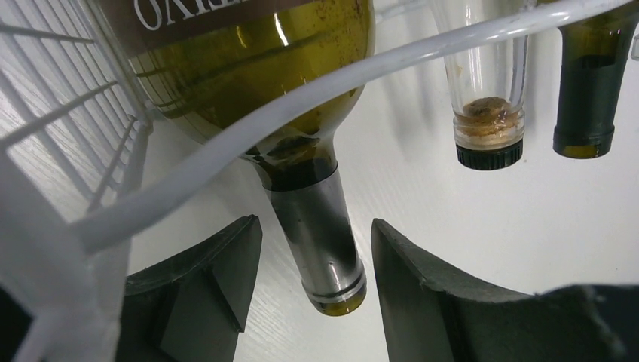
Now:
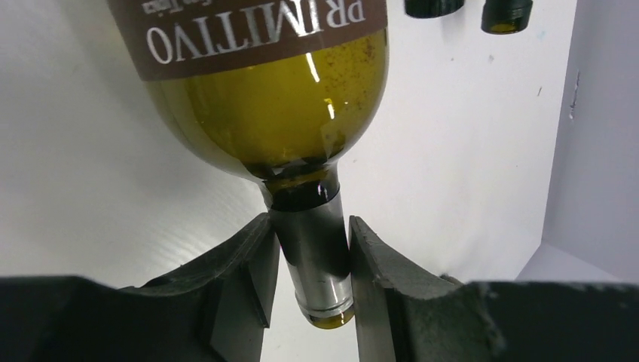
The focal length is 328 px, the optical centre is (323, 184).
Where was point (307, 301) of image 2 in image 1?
moved
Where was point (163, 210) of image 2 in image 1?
hidden
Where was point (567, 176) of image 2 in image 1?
out of view
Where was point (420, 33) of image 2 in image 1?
hidden
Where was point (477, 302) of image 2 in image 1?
on the gripper
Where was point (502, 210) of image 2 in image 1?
hidden
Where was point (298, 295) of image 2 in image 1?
moved
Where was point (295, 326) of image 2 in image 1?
out of view
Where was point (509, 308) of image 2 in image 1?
on the gripper
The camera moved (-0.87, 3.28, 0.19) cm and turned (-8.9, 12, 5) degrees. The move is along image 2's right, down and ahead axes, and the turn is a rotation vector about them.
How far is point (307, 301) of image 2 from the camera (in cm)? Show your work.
Match in image 1: it moved, so can't triangulate
Estimated depth ≈ 13.3 cm
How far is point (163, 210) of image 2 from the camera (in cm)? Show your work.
Match in image 1: hidden, so can't triangulate
Estimated depth ≈ 17.2 cm
